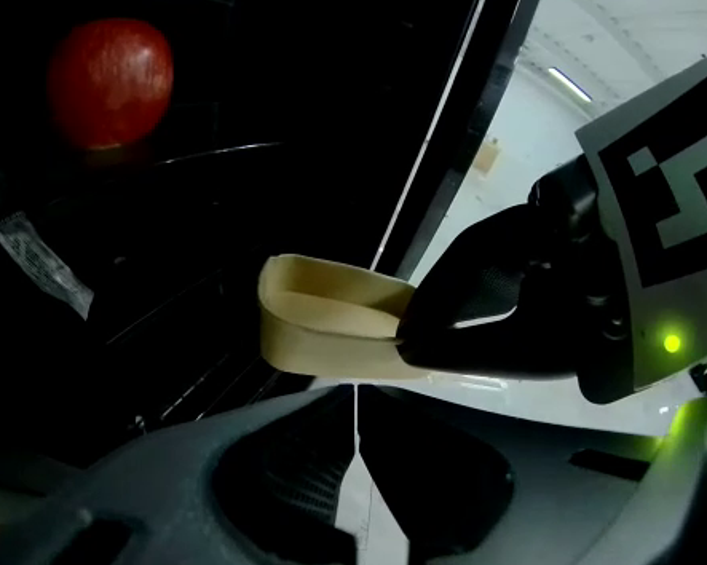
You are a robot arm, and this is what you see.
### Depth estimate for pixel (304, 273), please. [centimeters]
25.0

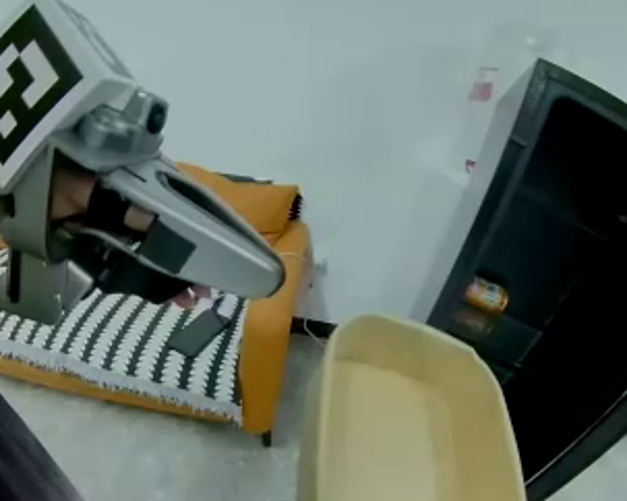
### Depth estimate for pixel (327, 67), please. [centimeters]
94.7

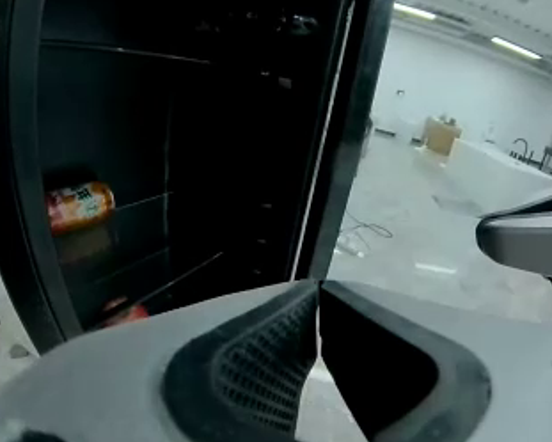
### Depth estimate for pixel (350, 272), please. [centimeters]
147.0

